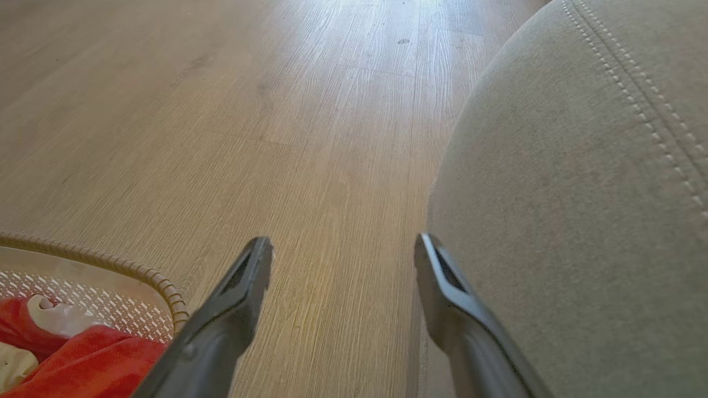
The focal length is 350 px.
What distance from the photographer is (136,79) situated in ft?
2.242

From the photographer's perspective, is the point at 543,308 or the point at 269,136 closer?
the point at 543,308

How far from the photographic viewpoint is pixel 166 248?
17.63 inches

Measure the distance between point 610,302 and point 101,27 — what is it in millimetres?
1081

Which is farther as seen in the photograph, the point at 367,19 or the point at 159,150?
the point at 367,19

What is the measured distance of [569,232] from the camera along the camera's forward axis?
0.150 meters

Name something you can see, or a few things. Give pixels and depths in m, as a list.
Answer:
- grey seat [635,181]: 0.130 m

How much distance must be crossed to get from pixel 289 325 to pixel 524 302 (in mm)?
298

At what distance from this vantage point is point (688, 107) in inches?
5.05

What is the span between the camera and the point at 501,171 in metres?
0.207

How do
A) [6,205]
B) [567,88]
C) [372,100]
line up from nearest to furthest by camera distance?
[567,88]
[6,205]
[372,100]

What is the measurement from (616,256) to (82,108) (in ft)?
2.554

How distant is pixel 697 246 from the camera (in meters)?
0.104

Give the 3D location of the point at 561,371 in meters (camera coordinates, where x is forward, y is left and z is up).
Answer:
(0.133, -0.076, -0.063)

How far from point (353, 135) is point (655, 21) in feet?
1.595

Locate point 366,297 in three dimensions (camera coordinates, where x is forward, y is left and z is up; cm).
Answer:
(43.5, -1.5, -12.0)

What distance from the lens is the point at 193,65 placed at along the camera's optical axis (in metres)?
0.730

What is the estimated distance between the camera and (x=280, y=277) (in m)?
0.440
